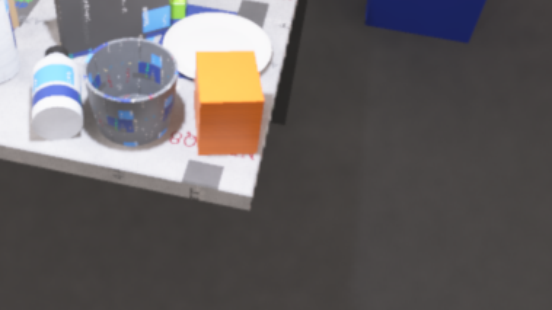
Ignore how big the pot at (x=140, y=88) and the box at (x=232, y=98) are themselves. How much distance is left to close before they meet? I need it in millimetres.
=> 20 millimeters
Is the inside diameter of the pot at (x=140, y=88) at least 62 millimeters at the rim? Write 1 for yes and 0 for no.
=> 1
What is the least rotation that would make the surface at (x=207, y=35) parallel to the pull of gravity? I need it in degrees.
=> 90 deg
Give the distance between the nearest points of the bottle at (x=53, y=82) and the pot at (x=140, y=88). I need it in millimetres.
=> 10 millimeters
